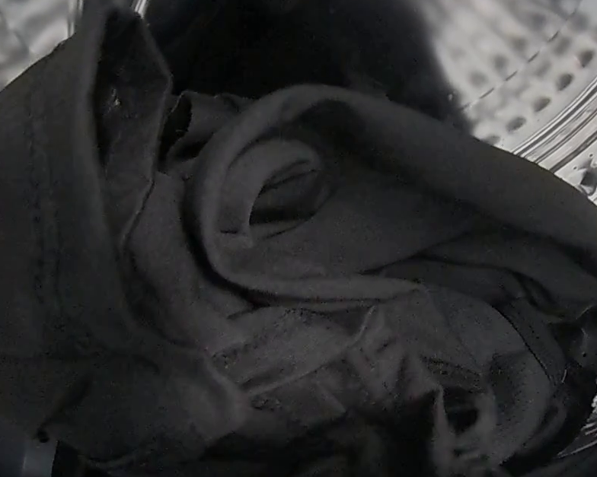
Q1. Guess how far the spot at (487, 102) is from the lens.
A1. 0.231 meters.

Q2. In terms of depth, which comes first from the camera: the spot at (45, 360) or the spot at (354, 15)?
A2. The spot at (45, 360).

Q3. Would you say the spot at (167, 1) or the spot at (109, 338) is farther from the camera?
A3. The spot at (167, 1).

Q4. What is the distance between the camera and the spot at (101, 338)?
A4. 0.082 meters.

